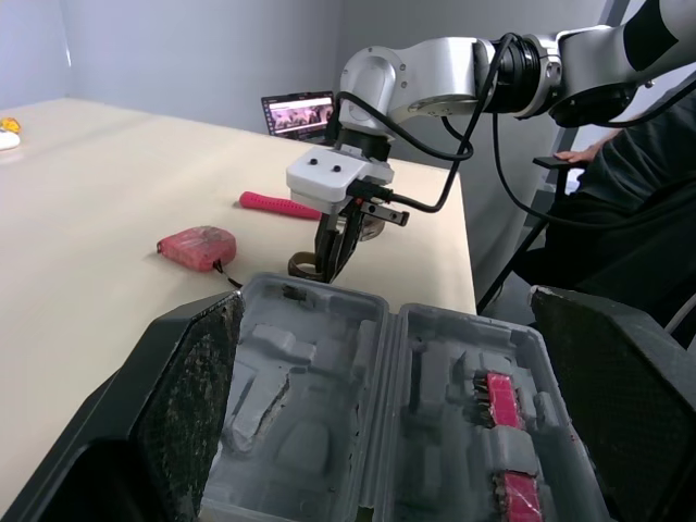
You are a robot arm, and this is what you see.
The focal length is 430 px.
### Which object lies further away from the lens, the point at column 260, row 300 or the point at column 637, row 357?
the point at column 260, row 300

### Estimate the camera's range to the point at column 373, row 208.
34.9 cm

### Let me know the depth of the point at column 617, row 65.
31.4 cm

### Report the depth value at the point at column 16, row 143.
58.3 cm

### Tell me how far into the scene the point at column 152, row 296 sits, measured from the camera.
33.3 cm

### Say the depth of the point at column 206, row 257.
37.6 cm

